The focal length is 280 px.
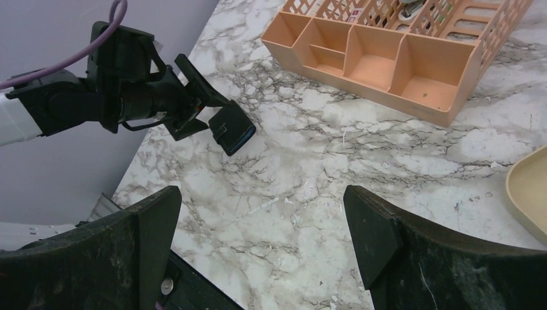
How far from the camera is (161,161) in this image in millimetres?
660

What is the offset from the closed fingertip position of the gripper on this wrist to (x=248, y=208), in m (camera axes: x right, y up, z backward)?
(-0.040, -0.071, -0.334)

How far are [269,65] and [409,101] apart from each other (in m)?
0.319

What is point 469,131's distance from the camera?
353 mm

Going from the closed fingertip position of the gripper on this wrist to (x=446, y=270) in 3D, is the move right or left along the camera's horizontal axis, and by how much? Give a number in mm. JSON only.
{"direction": "right", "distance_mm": 46}

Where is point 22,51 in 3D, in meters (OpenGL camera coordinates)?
(-0.506, 0.211, -0.553)

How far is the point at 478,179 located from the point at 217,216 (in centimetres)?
40.2

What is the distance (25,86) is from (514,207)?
540 mm

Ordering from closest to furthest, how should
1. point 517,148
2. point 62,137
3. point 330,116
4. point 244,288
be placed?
1. point 517,148
2. point 244,288
3. point 330,116
4. point 62,137

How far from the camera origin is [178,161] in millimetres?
628

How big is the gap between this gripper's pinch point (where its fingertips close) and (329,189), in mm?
287

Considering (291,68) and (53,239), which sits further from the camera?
(291,68)

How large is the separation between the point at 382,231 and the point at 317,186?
33.4 cm

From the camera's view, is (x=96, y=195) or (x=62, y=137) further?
(x=96, y=195)

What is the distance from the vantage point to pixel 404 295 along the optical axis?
85mm

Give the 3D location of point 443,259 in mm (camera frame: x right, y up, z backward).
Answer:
(39, -24, -65)

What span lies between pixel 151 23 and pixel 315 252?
0.696 meters

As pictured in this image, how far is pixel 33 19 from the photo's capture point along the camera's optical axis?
0.554 metres

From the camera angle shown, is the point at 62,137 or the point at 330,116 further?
the point at 62,137

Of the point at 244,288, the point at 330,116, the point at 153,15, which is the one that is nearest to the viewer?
the point at 244,288

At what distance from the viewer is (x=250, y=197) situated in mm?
490

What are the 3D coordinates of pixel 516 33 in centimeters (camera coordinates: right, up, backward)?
(32.1, 16.5, -36.9)

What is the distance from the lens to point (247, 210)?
48.3 cm

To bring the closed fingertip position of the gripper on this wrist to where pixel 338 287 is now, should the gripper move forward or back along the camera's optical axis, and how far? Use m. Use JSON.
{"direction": "forward", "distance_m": 0.215}

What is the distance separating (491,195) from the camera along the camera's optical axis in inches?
12.50

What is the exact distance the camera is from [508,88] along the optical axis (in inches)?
13.73

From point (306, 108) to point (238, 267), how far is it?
292 millimetres
